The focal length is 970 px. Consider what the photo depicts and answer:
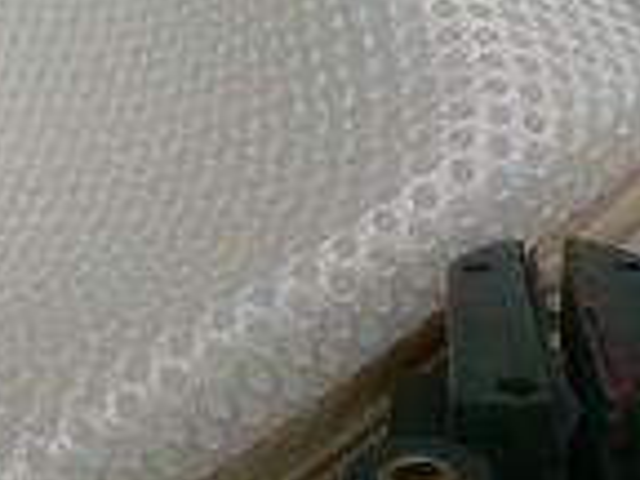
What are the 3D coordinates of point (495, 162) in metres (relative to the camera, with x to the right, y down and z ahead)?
(0.020, -0.009, 0.109)

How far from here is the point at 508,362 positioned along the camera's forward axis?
0.08m

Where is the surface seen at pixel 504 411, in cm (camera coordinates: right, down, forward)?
(1.4, 1.3, 7.3)

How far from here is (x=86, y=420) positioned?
94 millimetres

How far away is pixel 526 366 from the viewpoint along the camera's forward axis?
78mm

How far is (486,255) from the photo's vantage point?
0.10 meters

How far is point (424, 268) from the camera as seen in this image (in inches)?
4.04

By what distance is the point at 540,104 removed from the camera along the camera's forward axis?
0.12 m

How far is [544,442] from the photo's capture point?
7.3cm

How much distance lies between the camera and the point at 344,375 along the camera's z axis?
0.324 feet

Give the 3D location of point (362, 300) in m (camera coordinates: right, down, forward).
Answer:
(0.005, 0.006, 0.098)

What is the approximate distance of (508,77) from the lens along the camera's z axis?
0.410 ft
